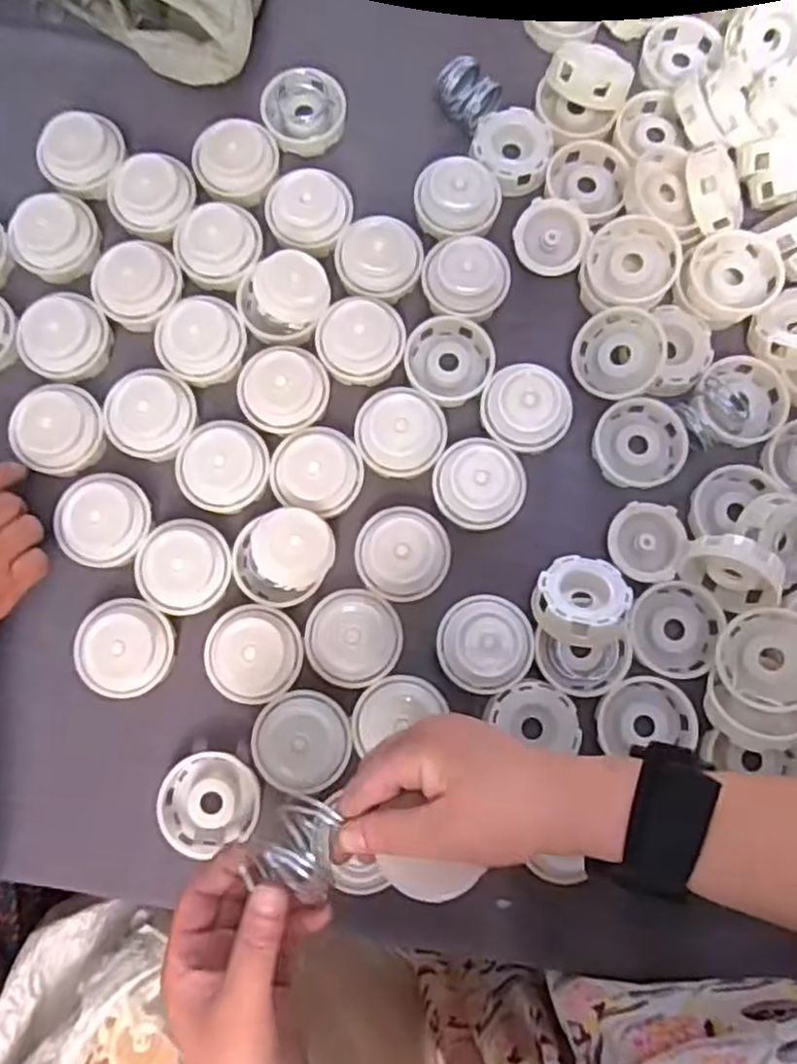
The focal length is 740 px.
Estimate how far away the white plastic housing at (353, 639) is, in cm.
48.2
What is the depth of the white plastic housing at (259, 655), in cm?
48.6
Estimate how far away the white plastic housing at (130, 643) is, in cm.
49.5
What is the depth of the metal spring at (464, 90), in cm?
56.5
